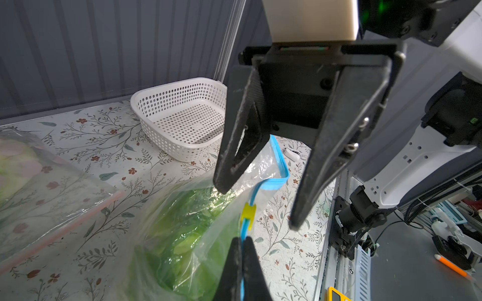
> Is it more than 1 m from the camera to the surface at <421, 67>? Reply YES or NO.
NO.
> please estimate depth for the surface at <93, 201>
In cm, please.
32.1 cm.
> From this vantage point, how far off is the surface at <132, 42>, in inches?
19.6 in.
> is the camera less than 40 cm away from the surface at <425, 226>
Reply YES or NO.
NO.
